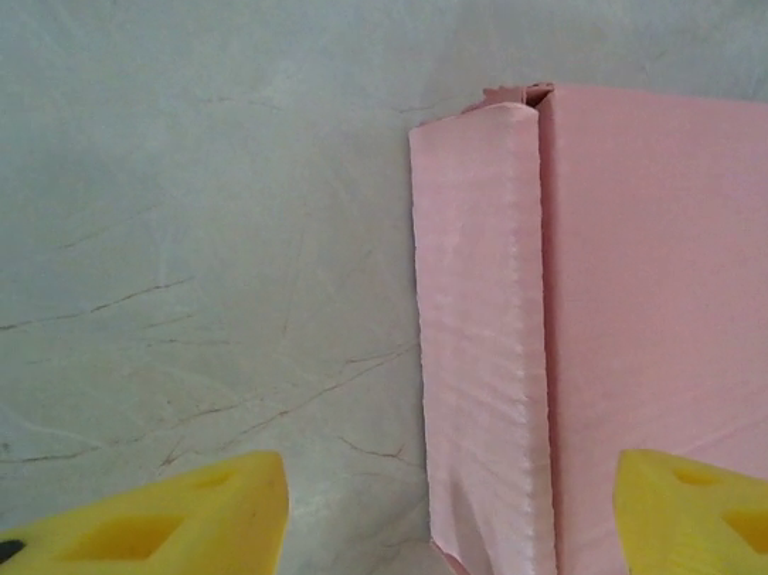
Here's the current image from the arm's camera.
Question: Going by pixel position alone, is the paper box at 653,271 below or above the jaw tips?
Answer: above

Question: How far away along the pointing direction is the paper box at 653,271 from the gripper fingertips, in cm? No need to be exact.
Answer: 3 cm

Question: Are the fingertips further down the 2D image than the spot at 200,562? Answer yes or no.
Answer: no

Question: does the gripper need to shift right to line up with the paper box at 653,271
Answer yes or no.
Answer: yes

